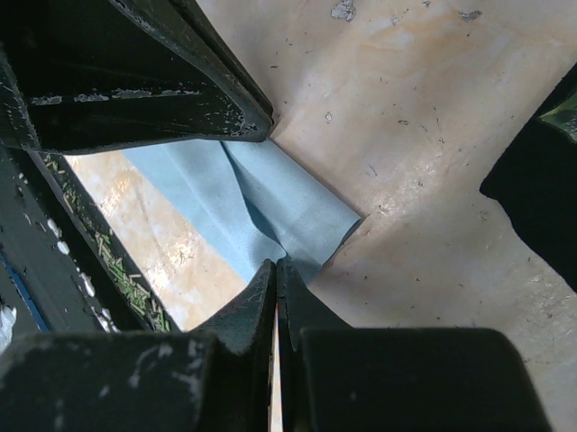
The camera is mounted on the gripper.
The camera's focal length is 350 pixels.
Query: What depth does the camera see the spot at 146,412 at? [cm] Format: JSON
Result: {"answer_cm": 2.9}
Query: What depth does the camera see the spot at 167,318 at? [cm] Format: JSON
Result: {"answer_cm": 21.5}
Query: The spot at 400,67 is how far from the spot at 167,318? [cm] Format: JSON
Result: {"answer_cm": 18.5}
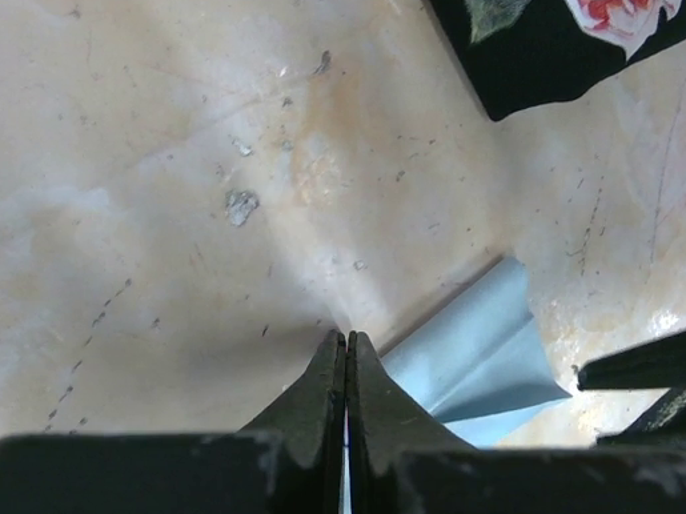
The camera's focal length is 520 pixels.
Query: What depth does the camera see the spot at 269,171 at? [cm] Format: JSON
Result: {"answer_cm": 13.5}
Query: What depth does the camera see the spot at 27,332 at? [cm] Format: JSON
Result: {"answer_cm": 11.7}
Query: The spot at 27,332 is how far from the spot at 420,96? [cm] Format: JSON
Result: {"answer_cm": 11.8}
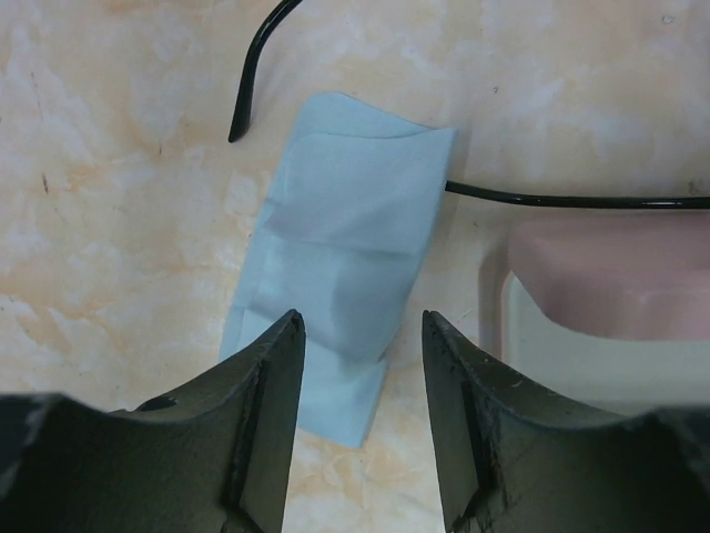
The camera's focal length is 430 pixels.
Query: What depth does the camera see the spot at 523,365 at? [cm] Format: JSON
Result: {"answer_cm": 17.2}
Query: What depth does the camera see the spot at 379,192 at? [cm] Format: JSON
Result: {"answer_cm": 16.6}
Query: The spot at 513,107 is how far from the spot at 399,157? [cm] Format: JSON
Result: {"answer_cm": 4.6}
